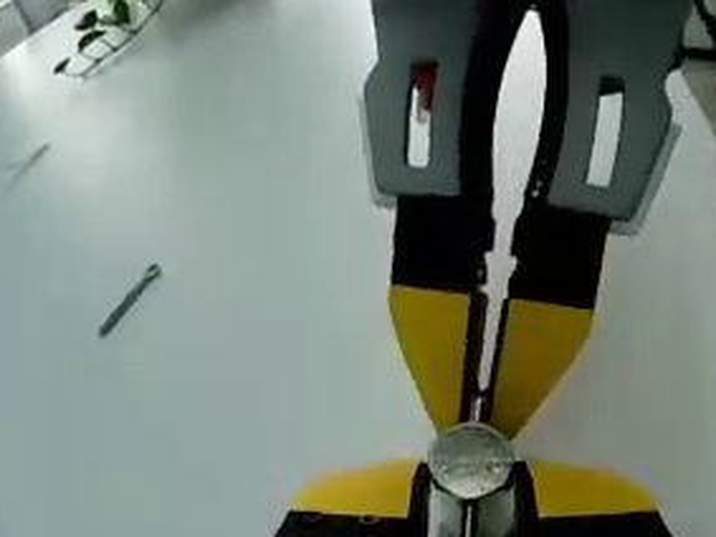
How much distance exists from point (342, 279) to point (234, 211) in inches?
3.78

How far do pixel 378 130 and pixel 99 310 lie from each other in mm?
215

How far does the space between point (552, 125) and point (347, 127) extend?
25.3cm

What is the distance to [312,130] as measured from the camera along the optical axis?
36.5 cm

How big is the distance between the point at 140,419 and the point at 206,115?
0.278 meters

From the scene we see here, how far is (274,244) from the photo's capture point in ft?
0.929

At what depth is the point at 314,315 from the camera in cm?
24.2

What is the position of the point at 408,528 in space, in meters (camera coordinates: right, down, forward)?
(0.007, 0.046, 0.087)

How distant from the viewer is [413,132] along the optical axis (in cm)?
12.9

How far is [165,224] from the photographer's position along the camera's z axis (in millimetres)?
316

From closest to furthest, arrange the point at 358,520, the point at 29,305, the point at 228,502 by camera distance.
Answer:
the point at 358,520 → the point at 228,502 → the point at 29,305

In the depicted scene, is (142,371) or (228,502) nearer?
(228,502)

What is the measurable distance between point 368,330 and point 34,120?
0.524 m

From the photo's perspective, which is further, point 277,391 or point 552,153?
point 277,391

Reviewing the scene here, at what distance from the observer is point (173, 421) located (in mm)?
213

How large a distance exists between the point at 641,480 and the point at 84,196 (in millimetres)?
388

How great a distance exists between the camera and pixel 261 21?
0.590m

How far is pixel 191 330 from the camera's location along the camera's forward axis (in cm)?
24.9

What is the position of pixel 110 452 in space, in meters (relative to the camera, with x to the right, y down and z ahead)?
(-0.111, 0.080, 0.206)

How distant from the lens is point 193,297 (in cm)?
26.6

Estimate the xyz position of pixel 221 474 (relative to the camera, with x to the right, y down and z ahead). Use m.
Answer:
(-0.055, 0.079, 0.192)

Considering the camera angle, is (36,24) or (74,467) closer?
(74,467)

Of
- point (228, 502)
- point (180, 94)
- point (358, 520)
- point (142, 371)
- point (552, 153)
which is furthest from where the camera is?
point (180, 94)
